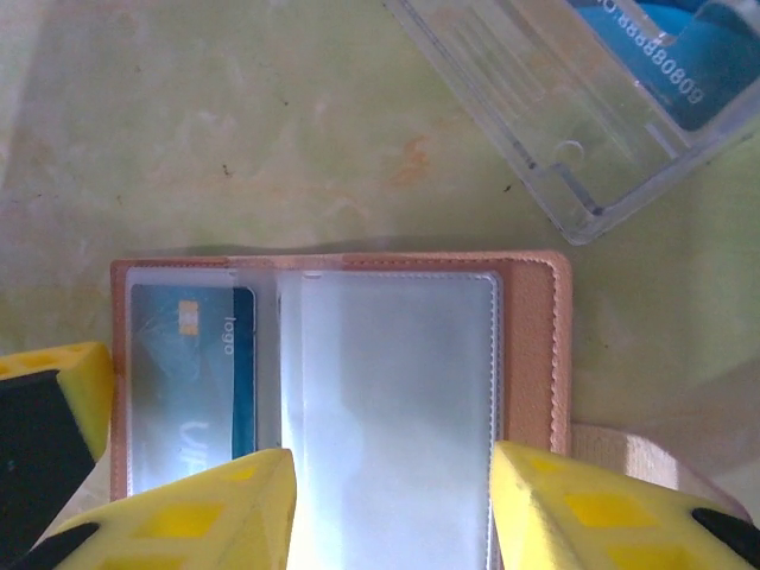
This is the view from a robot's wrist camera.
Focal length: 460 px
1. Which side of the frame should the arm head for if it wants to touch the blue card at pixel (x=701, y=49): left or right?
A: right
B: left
A
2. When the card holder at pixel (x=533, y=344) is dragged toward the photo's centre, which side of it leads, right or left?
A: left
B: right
A
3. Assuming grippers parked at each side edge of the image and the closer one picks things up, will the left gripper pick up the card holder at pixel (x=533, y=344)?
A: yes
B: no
B
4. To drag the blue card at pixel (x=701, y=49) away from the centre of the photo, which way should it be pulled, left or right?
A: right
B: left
A
